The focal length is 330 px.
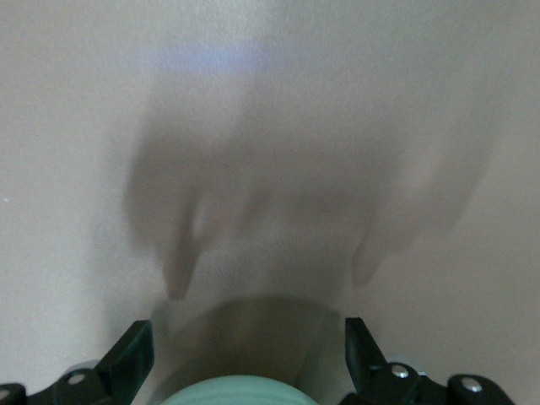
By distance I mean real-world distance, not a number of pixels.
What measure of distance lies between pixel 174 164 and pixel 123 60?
0.146 feet

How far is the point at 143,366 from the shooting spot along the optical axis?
0.137m

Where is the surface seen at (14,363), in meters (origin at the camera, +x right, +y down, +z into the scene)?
(-0.137, 0.085, 0.173)

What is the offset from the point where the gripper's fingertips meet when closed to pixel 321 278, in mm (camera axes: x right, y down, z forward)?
(35, -22, 1)

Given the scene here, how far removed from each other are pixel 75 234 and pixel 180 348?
3.17 inches

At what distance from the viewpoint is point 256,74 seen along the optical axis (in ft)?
0.426

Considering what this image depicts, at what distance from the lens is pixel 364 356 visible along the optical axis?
4.61 inches

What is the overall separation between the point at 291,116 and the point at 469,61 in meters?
0.076

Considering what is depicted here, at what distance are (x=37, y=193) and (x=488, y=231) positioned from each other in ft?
0.693

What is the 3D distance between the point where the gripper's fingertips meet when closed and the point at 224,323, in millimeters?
17

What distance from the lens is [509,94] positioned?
13.7 centimetres

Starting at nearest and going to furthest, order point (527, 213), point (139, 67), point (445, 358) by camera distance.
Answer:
point (139, 67) → point (527, 213) → point (445, 358)

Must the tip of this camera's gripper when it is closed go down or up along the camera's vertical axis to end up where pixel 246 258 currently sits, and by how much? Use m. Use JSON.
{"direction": "up", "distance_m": 0.033}

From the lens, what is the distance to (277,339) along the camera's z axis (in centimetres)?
17.7

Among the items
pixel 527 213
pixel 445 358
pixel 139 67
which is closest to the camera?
pixel 139 67

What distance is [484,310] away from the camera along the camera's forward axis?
176 mm

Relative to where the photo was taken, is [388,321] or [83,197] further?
[388,321]

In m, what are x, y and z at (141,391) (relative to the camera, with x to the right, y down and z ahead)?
(-0.074, 0.107, 0.184)

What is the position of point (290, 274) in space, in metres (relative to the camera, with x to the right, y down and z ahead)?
(0.009, 0.035, 0.163)

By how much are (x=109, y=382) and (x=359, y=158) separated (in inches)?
5.09

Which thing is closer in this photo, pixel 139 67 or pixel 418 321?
pixel 139 67

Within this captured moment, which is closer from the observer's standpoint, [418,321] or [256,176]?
[256,176]

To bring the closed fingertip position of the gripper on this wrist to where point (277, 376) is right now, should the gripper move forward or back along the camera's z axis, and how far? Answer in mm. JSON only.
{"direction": "forward", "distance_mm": 21}

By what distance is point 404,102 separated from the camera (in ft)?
0.447

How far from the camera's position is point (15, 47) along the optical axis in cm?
12.2

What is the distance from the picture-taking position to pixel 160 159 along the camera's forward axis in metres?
0.140

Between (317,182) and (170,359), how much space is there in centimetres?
12.5
